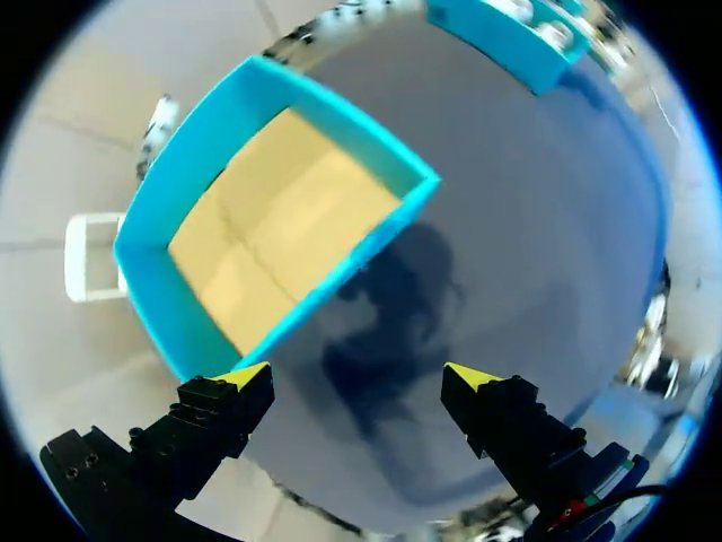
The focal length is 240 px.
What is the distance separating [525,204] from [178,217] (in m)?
0.59

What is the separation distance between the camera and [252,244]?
344 mm

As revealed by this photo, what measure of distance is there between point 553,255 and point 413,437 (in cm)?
39.9

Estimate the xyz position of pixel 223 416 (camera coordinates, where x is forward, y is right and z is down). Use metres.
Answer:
(0.063, -0.047, 0.049)

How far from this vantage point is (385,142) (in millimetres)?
187

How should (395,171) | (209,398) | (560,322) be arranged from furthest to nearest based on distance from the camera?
(560,322) → (395,171) → (209,398)

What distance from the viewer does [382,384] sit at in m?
0.34

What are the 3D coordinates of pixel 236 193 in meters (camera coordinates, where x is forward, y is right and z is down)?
(0.340, -0.202, -0.136)

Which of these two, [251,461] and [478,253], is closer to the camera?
[478,253]

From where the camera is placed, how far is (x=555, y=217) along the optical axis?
0.982 ft

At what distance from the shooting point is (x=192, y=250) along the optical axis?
0.35m

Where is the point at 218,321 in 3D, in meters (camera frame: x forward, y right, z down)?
(0.358, -0.244, 0.078)

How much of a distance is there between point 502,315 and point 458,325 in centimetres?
7.7

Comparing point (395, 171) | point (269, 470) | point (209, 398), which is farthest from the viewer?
point (269, 470)

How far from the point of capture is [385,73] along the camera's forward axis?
30.9 centimetres

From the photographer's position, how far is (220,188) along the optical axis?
13.42 inches

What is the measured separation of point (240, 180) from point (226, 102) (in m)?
0.14

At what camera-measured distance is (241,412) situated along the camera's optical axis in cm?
7.6

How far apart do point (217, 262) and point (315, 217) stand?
0.612ft

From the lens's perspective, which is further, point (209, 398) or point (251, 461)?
point (251, 461)

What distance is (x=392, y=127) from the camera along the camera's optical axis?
0.32 m

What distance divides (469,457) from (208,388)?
50.8 cm

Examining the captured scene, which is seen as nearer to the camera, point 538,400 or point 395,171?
point 395,171
